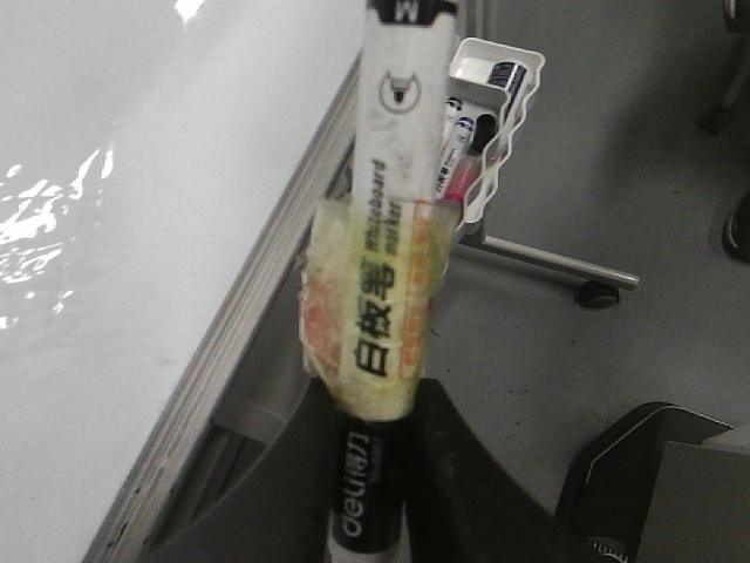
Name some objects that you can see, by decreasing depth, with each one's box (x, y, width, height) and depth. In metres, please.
black caster wheel: [697, 104, 35, 31], 1.259 m
black caster wheel: [575, 282, 45, 28], 1.094 m
white plastic basket: [449, 38, 96, 186], 0.569 m
whiteboard: [0, 0, 364, 563], 0.220 m

